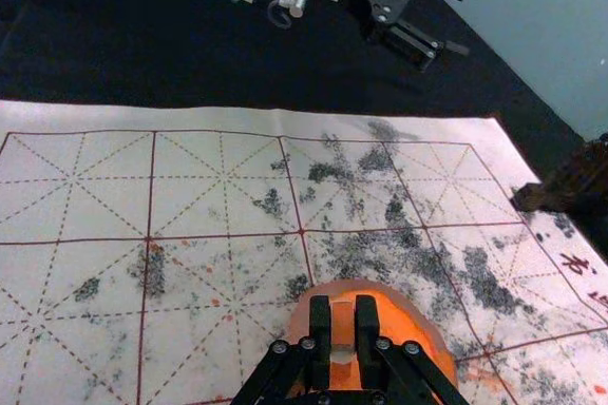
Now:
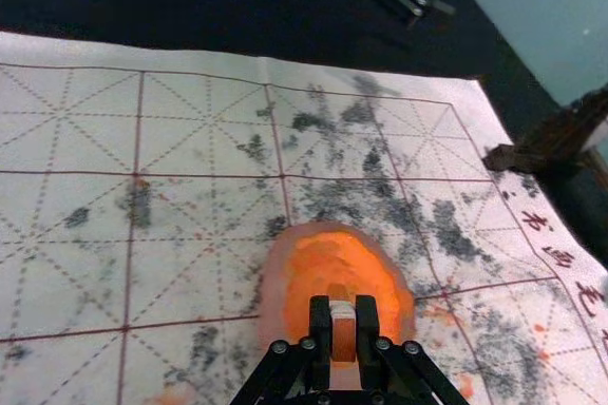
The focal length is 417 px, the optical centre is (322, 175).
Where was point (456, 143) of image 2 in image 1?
[480, 185]
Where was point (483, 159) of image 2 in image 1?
[511, 200]
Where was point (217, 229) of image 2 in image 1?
[235, 293]
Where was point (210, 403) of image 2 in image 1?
out of view
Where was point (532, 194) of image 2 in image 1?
[568, 234]
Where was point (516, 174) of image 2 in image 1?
[548, 214]
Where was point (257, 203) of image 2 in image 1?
[276, 262]
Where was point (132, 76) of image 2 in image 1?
[144, 137]
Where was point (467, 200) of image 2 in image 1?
[499, 246]
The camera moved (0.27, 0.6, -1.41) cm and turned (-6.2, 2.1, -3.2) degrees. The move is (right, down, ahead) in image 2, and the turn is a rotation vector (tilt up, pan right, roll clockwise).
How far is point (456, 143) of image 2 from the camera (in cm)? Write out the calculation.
Same point in image 1: (480, 185)
Lens distortion: small
Without the rotation = (480, 185) rotated by (6.2, -2.1, 3.2) degrees = (464, 148)
Shift in x = 464 − 456 = 8 px, too small to triangulate
Depth by eye ≈ 39.0 cm
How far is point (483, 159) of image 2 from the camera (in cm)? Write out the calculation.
Same point in image 1: (511, 200)
Lens distortion: small
Without the rotation = (511, 200) rotated by (6.2, -2.1, 3.2) degrees = (492, 165)
Shift in x = 492 − 483 = 9 px, too small to triangulate
Depth by eye ≈ 38.6 cm
